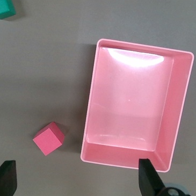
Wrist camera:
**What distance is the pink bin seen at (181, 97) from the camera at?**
Roughly 0.538m

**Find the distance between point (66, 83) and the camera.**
Roughly 0.612m

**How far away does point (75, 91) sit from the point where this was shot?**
Roughly 0.617m

